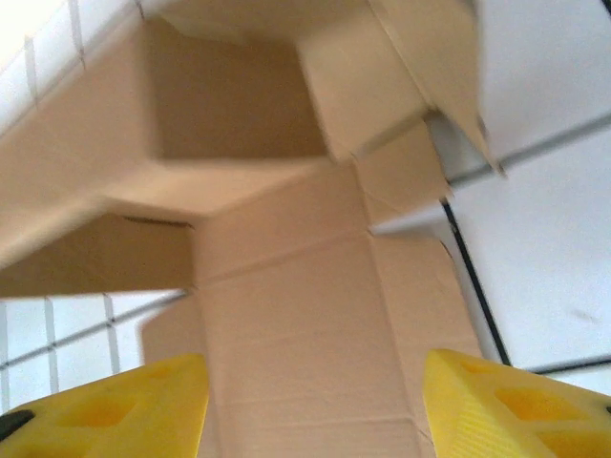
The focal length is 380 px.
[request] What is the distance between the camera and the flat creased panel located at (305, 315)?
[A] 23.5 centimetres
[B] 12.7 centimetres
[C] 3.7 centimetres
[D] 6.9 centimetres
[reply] [A]
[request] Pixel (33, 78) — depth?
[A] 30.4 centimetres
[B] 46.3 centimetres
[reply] [B]
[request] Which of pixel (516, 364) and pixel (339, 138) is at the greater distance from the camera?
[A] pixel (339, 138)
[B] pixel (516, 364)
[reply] [A]
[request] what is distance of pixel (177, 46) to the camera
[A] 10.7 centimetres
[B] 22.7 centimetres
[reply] [A]
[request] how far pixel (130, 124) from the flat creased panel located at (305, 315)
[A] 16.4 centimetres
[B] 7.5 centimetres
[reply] [A]
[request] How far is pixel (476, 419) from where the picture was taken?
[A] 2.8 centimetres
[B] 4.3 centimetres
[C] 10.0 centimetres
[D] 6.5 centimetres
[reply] [D]
